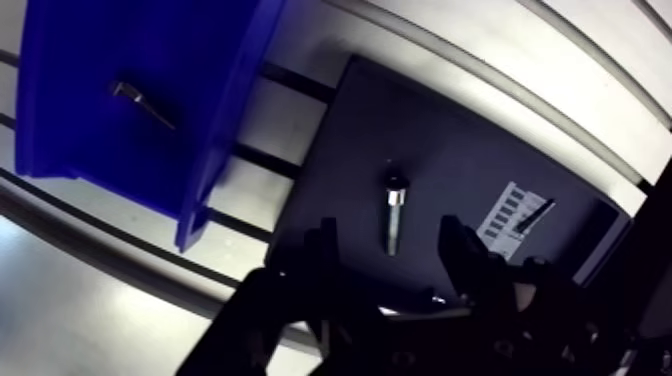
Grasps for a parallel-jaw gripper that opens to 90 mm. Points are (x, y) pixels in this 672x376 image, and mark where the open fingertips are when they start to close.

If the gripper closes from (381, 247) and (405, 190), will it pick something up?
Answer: No

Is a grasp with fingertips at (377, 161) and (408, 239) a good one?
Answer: No

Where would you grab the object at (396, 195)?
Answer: [[363, 216], [421, 216]]

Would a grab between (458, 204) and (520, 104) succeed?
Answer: Yes

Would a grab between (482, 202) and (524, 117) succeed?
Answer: Yes

